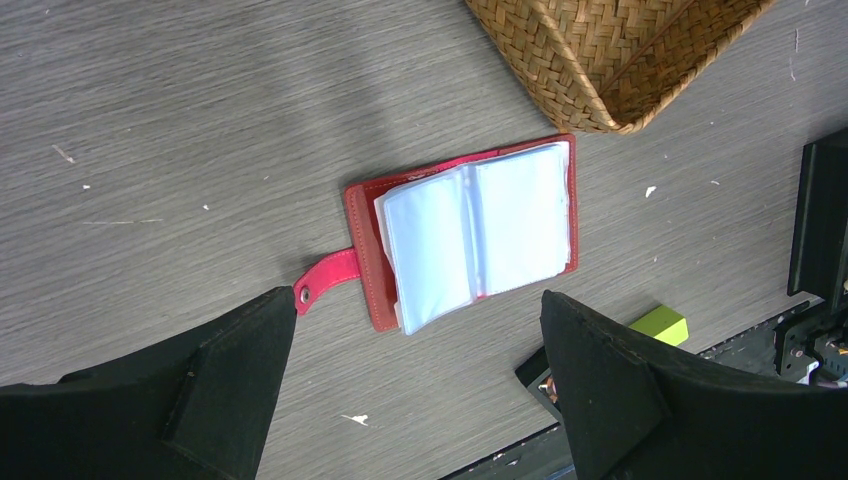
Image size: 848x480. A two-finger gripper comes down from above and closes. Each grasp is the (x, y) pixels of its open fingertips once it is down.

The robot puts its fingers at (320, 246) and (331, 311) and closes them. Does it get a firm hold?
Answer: No

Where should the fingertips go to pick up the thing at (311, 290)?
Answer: [[263, 295], [360, 268]]

